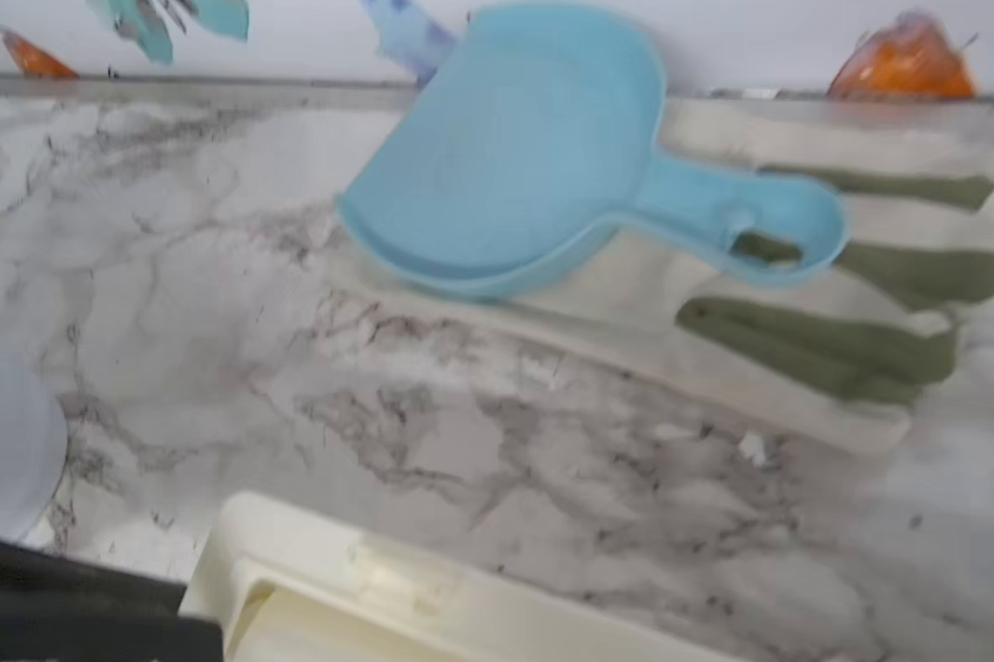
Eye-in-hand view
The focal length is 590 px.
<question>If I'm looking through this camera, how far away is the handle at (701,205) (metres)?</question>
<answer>0.216</answer>
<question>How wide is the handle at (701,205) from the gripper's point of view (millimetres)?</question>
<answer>34</answer>
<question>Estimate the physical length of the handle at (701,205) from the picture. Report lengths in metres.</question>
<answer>0.074</answer>
